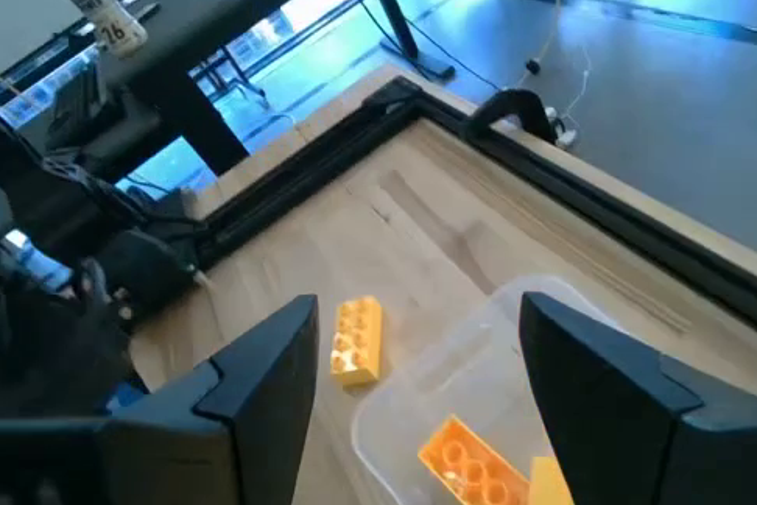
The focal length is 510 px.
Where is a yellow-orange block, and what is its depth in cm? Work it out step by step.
Pixel: (355, 357)
Endpoints: (354, 384), (358, 299)
Size in pixels = sqrt((358 - 354)^2 + (384 - 299)^2) = 85 px
True size ≈ 6.6 cm
Distance = focal length * true size / size in pixels = 510 * 6.6 / 85 = 39.6 cm
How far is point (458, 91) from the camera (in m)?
2.309
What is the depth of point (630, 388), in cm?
6.7
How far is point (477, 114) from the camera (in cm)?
49.8
